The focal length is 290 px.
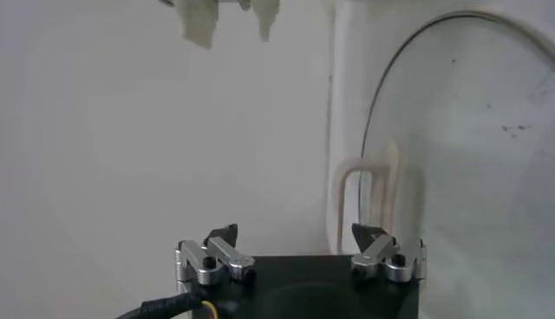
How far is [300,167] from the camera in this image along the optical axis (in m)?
0.624

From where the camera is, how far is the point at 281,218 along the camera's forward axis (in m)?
0.649

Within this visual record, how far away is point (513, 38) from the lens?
140mm

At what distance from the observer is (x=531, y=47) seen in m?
0.131

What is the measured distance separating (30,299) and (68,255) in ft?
0.546

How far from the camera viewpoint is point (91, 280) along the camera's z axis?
26.90 inches

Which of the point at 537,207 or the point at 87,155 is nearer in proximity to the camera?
the point at 537,207

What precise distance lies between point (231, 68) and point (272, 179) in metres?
0.249

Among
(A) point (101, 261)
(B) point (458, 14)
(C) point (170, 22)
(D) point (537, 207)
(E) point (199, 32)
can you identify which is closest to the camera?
(D) point (537, 207)

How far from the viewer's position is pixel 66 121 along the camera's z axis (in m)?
0.594

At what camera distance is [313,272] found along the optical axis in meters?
0.156

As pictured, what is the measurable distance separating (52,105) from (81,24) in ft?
0.577

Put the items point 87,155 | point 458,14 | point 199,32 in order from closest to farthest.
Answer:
point 458,14, point 199,32, point 87,155

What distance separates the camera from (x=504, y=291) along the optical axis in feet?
0.489

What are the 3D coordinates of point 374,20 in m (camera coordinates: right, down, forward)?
(0.112, -0.169, 0.338)

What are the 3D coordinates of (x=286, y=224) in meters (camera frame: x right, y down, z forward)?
(0.014, 0.141, 0.652)

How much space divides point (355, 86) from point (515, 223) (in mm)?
308

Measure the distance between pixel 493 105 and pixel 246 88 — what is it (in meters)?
0.487

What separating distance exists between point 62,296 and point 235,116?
619 millimetres

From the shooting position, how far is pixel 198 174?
626 mm

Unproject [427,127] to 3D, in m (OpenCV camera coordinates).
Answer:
(0.112, -0.026, 0.215)

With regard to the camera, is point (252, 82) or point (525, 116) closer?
point (525, 116)

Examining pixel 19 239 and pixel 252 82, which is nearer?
pixel 252 82
